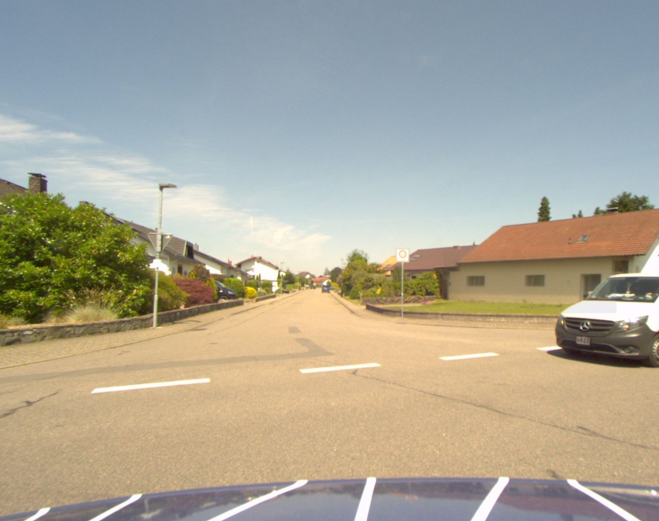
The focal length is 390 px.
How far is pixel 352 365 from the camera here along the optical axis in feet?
25.9

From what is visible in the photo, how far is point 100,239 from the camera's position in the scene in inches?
611

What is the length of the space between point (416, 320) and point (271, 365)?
38.5 feet

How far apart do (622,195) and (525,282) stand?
2970cm

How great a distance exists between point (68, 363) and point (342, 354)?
20.0 ft

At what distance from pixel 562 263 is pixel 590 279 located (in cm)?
238

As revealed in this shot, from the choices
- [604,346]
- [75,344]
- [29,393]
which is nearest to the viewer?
[29,393]

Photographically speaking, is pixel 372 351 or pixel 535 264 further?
pixel 535 264

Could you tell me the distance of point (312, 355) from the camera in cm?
901

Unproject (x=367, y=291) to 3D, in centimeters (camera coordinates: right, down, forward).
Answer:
(416, 316, 3914)

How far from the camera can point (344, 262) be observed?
65.0 metres

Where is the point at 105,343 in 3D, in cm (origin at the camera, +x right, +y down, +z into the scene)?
(-606, 234, 1146)

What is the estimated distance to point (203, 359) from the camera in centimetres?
884

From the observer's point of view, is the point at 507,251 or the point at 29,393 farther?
the point at 507,251

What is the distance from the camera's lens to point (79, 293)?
1489 centimetres

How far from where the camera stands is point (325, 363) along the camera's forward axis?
8051 millimetres

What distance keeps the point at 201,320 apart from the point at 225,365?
10716 mm

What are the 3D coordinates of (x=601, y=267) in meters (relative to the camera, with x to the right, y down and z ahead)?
(19.98, 0.50, 26.43)

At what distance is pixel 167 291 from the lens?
1765 centimetres

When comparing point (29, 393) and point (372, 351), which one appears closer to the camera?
point (29, 393)

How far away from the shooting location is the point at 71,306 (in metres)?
14.2

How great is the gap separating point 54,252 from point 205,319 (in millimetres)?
6316

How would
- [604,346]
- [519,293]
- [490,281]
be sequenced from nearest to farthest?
[604,346]
[519,293]
[490,281]
